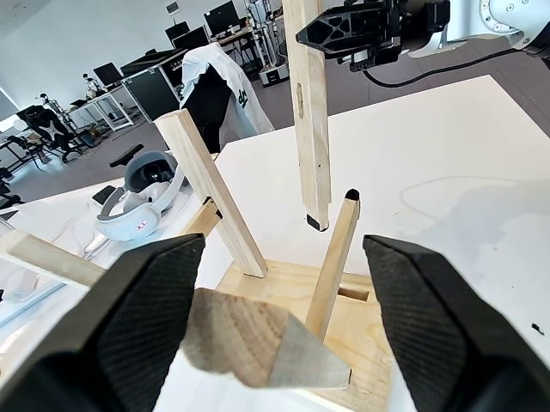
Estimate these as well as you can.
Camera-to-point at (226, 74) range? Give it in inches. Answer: 59.3 inches, roughly.
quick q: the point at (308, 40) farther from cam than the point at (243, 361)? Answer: yes
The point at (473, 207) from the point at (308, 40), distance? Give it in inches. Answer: Straight line: 11.7 inches.
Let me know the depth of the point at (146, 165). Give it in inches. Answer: Approximately 28.2 inches.
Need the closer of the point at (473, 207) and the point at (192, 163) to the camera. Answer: The point at (192, 163) is closest.
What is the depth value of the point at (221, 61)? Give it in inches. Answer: 58.7 inches from the camera.
